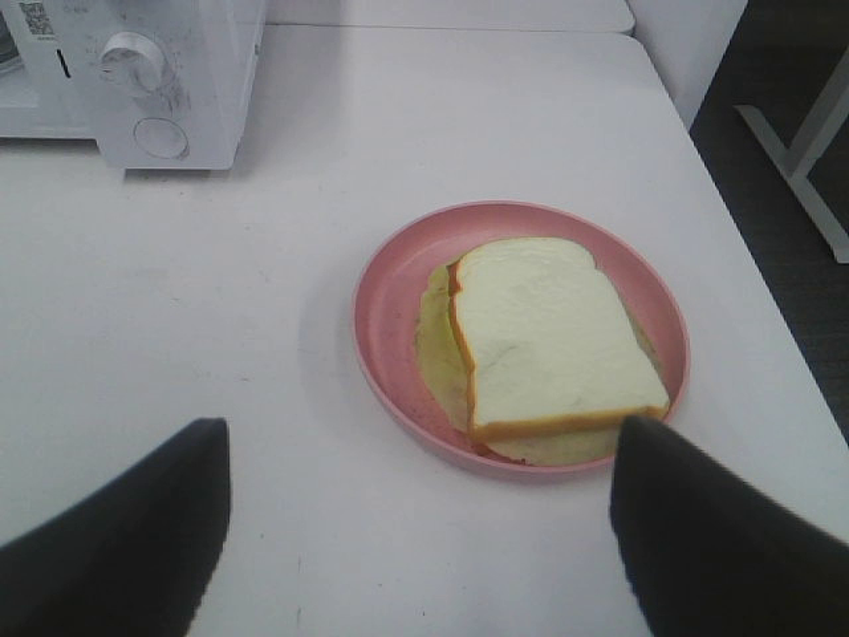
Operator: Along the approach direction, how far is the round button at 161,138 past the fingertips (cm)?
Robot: 39.1 cm
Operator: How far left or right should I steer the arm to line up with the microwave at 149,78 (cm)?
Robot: left: 16.8 cm
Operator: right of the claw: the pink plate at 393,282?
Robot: no
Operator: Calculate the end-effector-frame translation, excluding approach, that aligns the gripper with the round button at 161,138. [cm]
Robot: left: 18.2 cm / up: 0.4 cm
